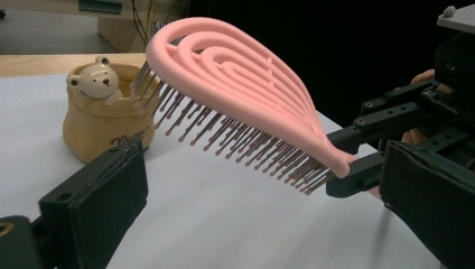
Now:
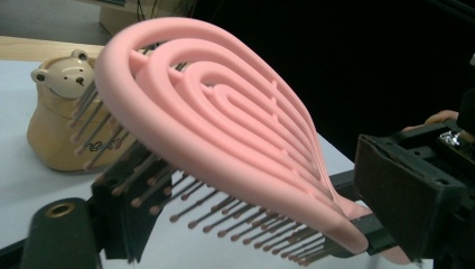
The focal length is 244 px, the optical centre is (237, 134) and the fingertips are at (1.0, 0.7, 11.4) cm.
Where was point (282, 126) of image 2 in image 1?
[277, 90]
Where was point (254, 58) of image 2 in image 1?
[252, 42]
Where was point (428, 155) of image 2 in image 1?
[413, 108]
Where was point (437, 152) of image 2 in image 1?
[420, 106]
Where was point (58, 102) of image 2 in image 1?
[89, 103]
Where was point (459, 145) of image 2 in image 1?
[438, 96]
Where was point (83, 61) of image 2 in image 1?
[105, 65]
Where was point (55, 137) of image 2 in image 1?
[88, 134]
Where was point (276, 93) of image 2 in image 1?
[271, 66]
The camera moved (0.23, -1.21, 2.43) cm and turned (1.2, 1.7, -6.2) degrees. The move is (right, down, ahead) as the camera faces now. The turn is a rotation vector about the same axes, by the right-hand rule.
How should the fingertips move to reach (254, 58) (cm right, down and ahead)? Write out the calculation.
In image 1: (252, 42)
Lens distortion: small
Without the rotation = (252, 42) rotated by (-1.2, -1.7, 6.2) degrees = (254, 50)
Shift in y = 50 - 58 = -8 px, too small to triangulate
Estimated depth ~ 10.5 cm
Right of the camera = (x - centre x) * depth / focal length = (254 - 237) * 10.5 / 244 = 0.7 cm
Down from the camera = (y - centre y) * depth / focal length = (58 - 134) * 10.5 / 244 = -3.3 cm
From the fingertips = (right, down, depth) - fingertips = (0.7, -3.3, 10.5) - (1.0, 0.7, 11.4) = (-0.3, -4.0, -0.9) cm
Is that point where the fingertips would close? no
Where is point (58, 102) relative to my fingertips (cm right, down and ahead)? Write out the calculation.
In image 1: (89, 103)
Lens distortion: small
Without the rotation = (89, 103) rotated by (-1.2, -1.7, 6.2) degrees = (83, 91)
Shift in x = 83 - 58 = 25 px
Pixels from centre = 83 - 237 = -154 px
Depth = (focal length * move right - pixels from centre * move ahead) / shift = (244 * 0.23 - (-154) * 2.43) / 25 = (56.12 - (-374.22)) / 25 = 430.34 / 25 = 17.2 cm
Right of the camera ~ -12.8 cm
Down from the camera ~ -2.3 cm
From the fingertips = (right, down, depth) - fingertips = (-12.8, -2.3, 17.2) - (1.0, 0.7, 11.4) = (-13.8, -3.0, 5.8) cm
Is that point where the fingertips would close? no
